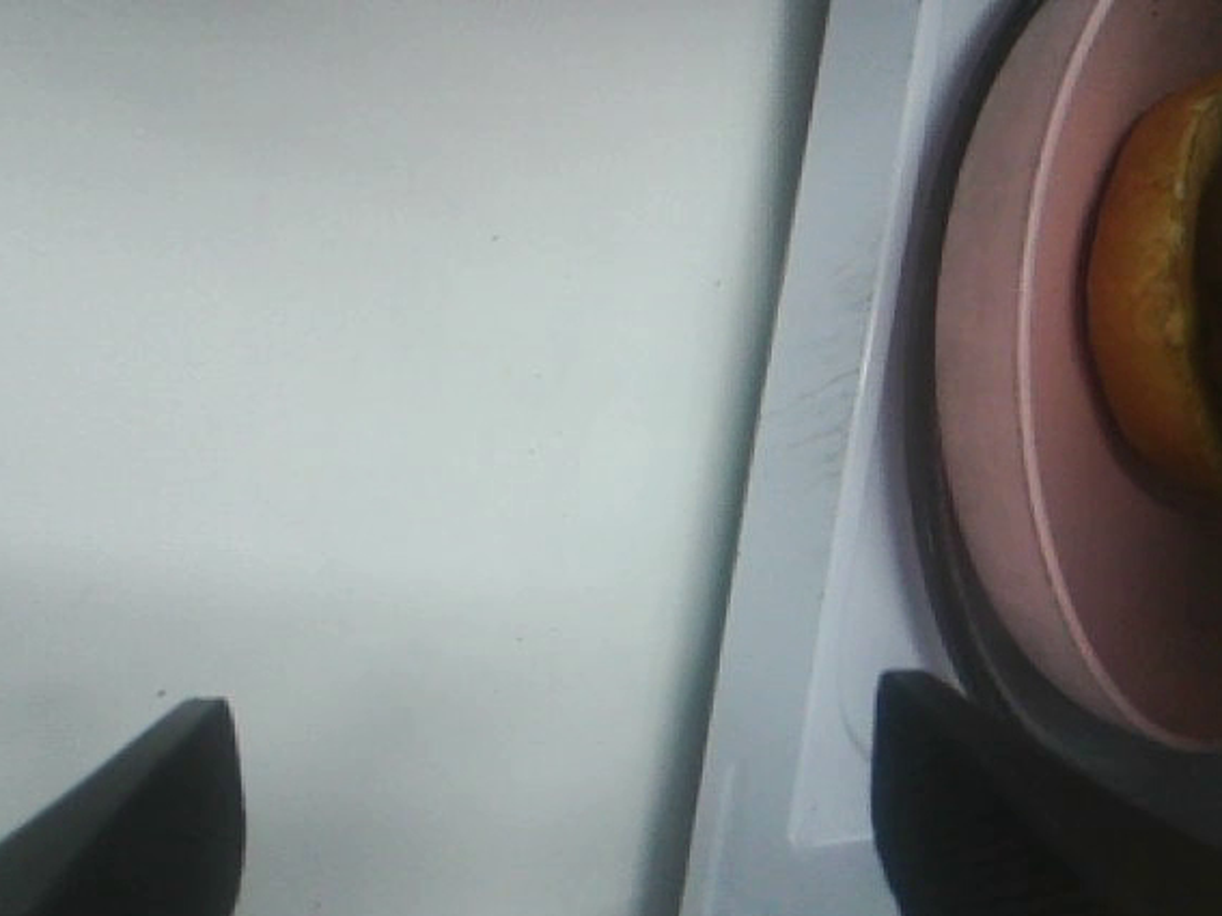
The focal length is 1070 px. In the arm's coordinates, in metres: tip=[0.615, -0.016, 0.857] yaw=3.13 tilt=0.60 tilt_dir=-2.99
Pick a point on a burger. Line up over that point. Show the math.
Burger: at (1175, 281)
Spot straight below the gripper: (219, 513)
Offset right in the picture ≈ 0.206 m
Offset up in the picture ≈ 0.040 m
Picture right, in the arm's axes = (cos(yaw), sin(yaw)) = (cos(3.13), sin(3.13)) = (-1.000, 0.012)
Picture up, in the arm's axes = (-sin(yaw), cos(yaw)) = (-0.012, -1.000)
Move = offset right × picture right + offset up × picture up = 0.206 × (-1.000, 0.012) + 0.040 × (-0.012, -1.000) = (-0.206, -0.038) m
Target = tip + move = (0.615, -0.016) + (-0.206, -0.038) = (0.409, -0.054) m
Length of the move = √((-0.206)² + (-0.038)²) = 0.209 m
Lined up already (within 0.02 m)? 0.209 ≥ 0.02, so no
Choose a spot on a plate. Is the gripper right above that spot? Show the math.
Plate: at (998, 432)
Spot straight below the gripper: (219, 513)
Offset right in the picture ≈ 0.140 m
Offset up in the picture ≈ 0.013 m
Picture right, in the arm's axes = (cos(yaw), sin(yaw)) = (cos(3.13), sin(3.13)) = (-1.000, 0.012)
Picture up, in the arm's axes = (-sin(yaw), cos(yaw)) = (-0.012, -1.000)
Move = offset right × picture right + offset up × picture up = 0.140 × (-1.000, 0.012) + 0.013 × (-0.012, -1.000) = (-0.140, -0.011) m
Target = tip + move = (0.615, -0.016) + (-0.140, -0.011) = (0.475, -0.027) m
Length of the move = √((-0.140)² + (-0.011)²) = 0.140 m
Lined up (within 0.02 m)? 0.140 ≥ 0.02, so no
